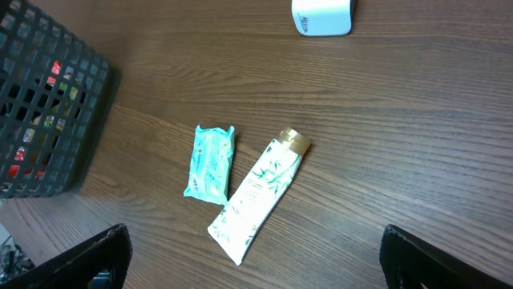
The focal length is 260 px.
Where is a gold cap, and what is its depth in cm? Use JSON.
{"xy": [292, 140], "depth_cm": 36.3}
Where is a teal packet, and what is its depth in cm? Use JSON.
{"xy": [212, 152], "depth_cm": 43.2}
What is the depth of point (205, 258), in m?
0.419
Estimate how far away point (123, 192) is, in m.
0.547
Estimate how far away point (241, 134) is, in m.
0.452
